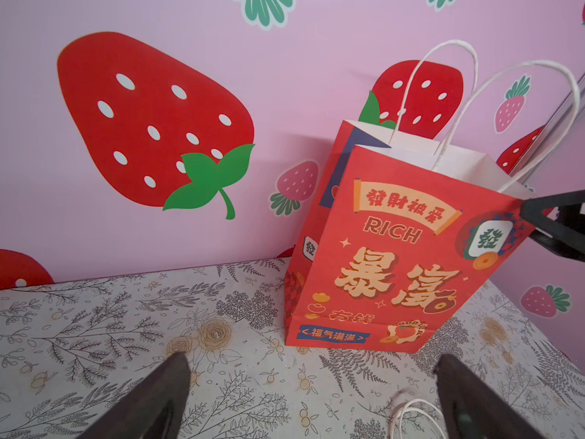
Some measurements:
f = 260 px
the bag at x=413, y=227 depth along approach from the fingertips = 0.146 m
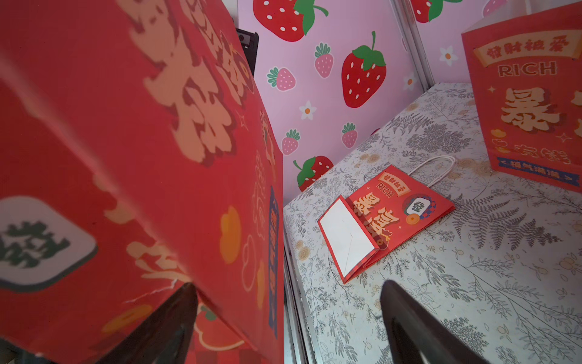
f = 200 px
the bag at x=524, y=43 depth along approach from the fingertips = 0.231 m
